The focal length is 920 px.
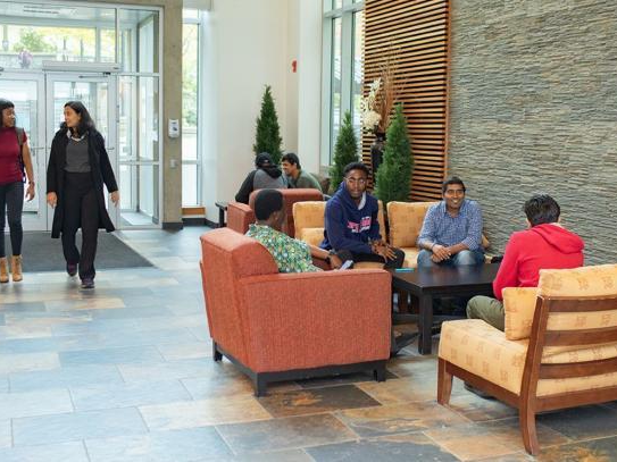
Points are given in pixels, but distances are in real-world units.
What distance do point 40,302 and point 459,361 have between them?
450cm

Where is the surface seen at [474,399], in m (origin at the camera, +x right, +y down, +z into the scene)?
(0.99, 1.00, 5.43)

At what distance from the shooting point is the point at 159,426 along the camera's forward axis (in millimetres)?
4923

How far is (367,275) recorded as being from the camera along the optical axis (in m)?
5.55

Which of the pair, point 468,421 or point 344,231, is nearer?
point 468,421

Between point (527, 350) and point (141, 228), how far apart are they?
416 inches

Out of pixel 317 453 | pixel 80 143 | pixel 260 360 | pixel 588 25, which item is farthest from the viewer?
pixel 80 143

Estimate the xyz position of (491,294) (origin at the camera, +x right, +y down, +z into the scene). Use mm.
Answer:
(1313, 457, 6558)

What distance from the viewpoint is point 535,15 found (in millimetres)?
7732

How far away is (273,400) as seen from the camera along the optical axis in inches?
213

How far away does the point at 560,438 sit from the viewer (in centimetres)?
474

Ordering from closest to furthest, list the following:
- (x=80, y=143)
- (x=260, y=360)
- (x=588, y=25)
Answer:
(x=260, y=360)
(x=588, y=25)
(x=80, y=143)

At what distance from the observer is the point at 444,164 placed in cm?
938

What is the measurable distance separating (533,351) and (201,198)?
454 inches

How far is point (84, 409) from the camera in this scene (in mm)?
5198

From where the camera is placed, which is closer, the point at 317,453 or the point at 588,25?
the point at 317,453

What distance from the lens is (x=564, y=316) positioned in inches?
178

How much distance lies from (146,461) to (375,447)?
113cm

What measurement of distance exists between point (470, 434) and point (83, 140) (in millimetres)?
5335

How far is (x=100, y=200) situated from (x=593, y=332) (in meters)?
5.54

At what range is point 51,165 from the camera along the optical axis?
8798 mm

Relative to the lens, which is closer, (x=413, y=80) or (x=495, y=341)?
(x=495, y=341)

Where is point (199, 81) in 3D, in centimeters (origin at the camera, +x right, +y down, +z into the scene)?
(-182, -251, 1547)
